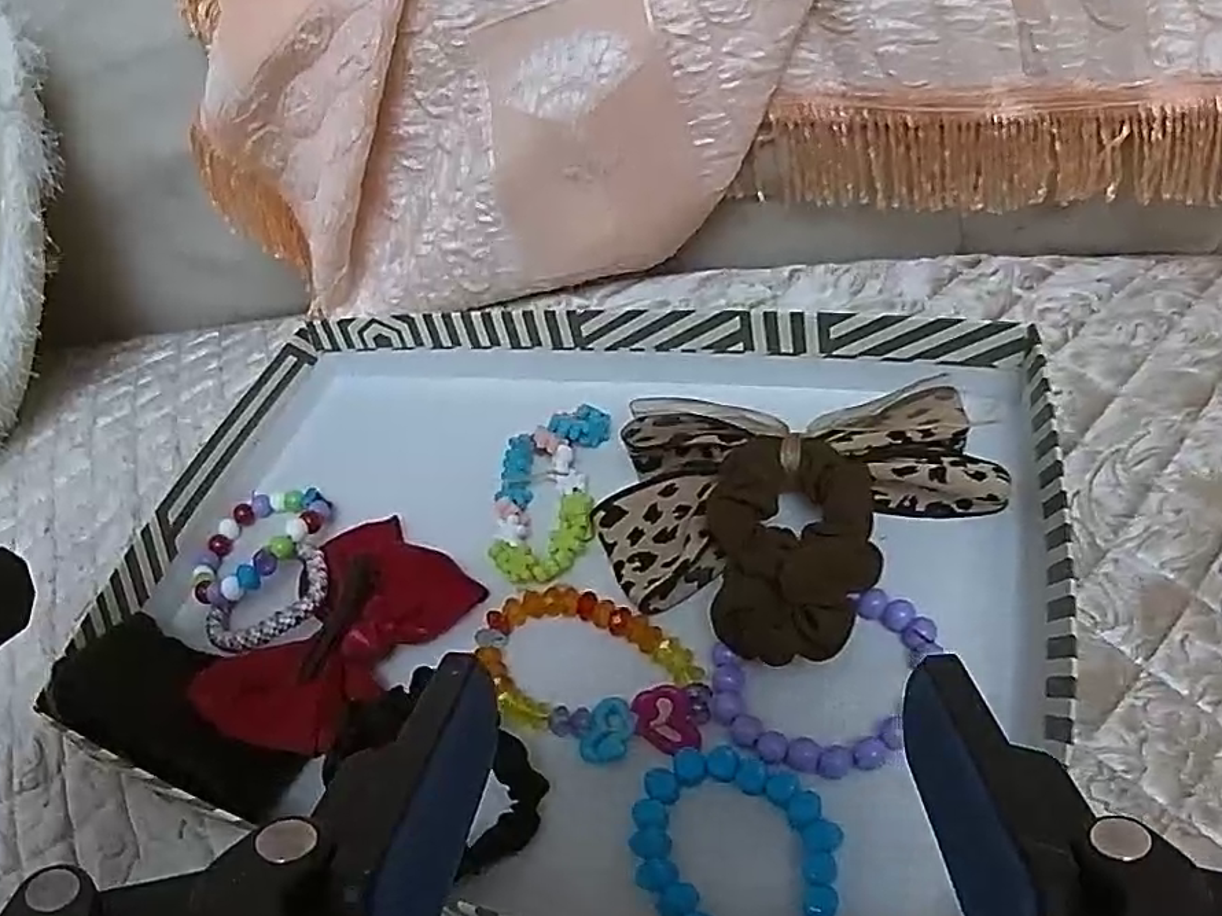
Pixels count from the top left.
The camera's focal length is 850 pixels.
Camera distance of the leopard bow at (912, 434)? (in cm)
Approximately 27.1 cm

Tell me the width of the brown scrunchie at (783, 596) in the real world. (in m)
Approximately 0.045 m

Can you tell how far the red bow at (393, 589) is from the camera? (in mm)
Approximately 276 mm

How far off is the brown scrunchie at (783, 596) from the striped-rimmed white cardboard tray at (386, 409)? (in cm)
Approximately 22.4 cm

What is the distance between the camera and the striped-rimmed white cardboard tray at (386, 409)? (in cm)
Approximately 37.3 cm

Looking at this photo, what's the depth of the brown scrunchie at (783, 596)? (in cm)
Approximately 23.4 cm

